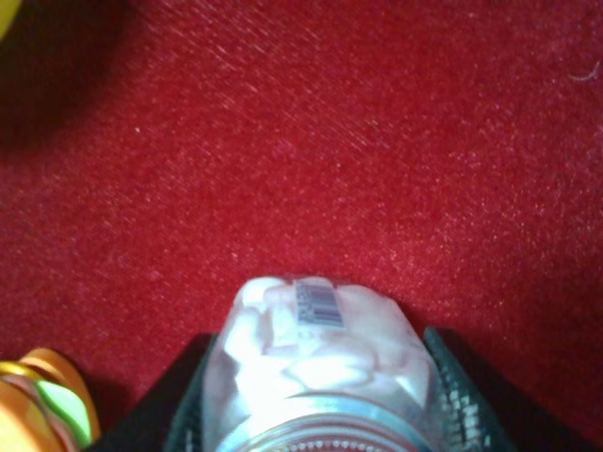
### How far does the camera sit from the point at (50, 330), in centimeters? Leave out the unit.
14.8

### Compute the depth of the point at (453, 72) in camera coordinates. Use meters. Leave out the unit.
0.136

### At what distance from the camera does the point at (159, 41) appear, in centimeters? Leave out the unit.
13.5

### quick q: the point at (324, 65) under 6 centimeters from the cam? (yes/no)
No

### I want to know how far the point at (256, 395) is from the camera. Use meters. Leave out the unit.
0.089

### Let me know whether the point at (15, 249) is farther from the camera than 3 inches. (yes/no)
Yes

